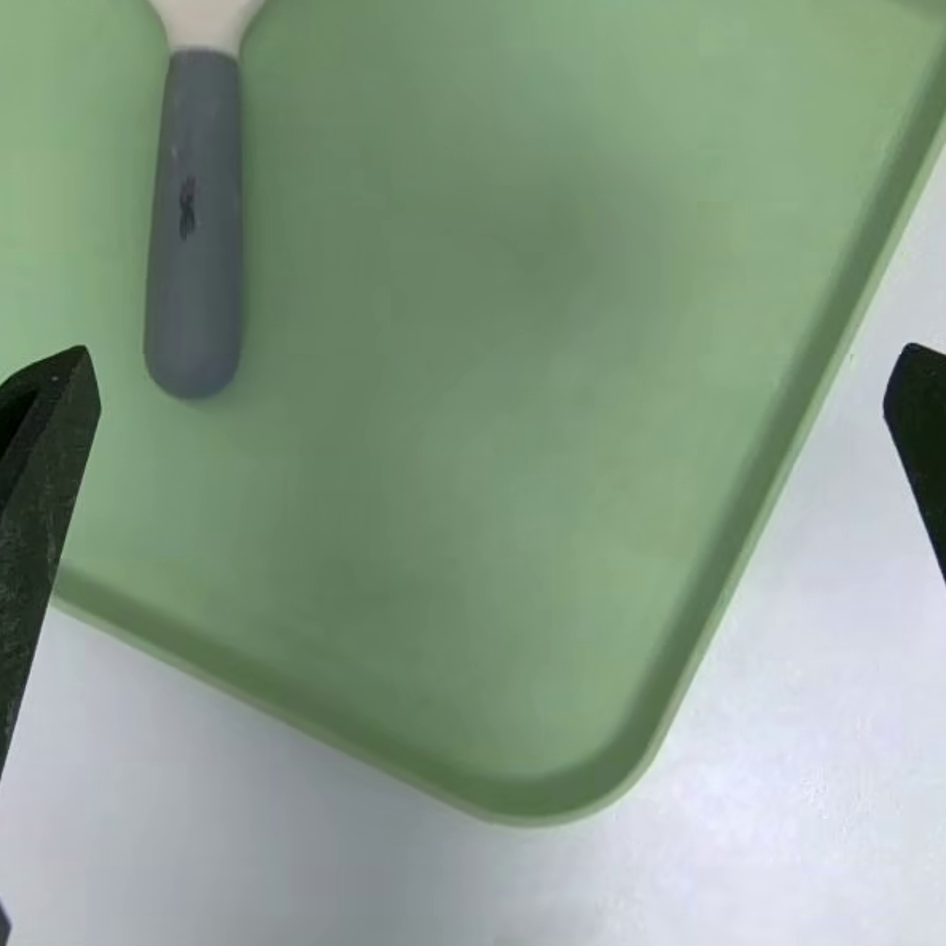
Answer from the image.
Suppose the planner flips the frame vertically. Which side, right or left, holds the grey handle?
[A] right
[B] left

B

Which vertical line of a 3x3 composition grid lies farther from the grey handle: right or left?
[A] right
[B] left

A

